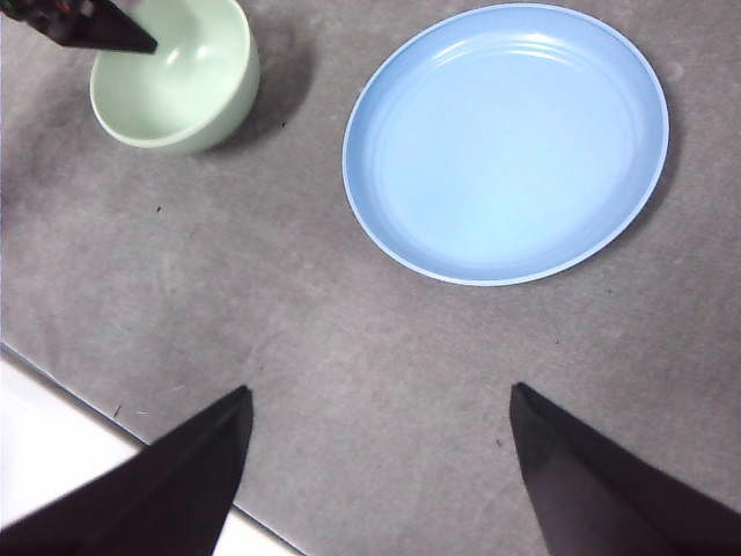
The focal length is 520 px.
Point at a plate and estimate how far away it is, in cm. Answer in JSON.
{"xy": [507, 138], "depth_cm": 35.6}
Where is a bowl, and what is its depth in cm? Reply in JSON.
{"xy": [175, 75], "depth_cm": 44.4}
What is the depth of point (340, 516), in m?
0.312
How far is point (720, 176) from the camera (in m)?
0.311
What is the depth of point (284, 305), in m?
0.367
